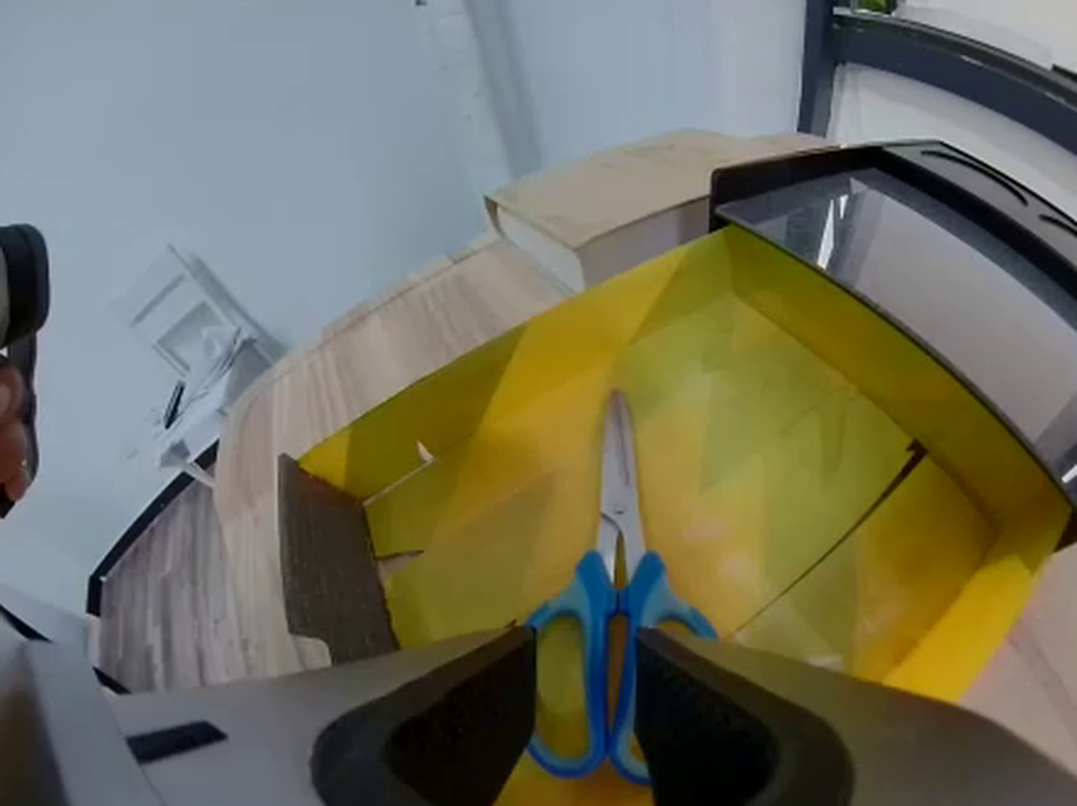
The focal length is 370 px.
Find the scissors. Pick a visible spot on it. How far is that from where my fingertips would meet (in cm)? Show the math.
Where the fingertips would meet: pixel (561, 624), depth ≈ 10.7 cm
Scissors: pixel (593, 597), depth ≈ 12.5 cm
Forward = object depth − fingertip depth = 12.5 − 10.7 = 1.8 cm
Right of the fingertips ≈ 1.0 cm
Down from the fingertips ≈ -0.1 cm
Straight-line distance = √(forward² + right² + down²) = √(1.8² + 1.0² + (-0.1)²) = 2.1 cm
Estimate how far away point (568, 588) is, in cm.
13.0
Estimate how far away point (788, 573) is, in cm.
12.5
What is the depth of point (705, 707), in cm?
6.5
